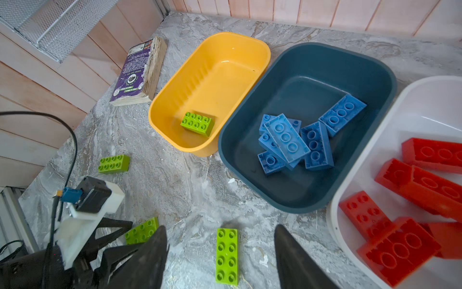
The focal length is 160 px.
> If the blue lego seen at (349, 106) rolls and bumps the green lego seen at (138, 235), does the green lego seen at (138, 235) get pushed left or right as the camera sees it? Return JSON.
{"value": "left"}
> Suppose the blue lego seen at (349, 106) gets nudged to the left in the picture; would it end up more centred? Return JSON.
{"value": "yes"}
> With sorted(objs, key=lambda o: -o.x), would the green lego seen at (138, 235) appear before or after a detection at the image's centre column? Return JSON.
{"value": "after"}
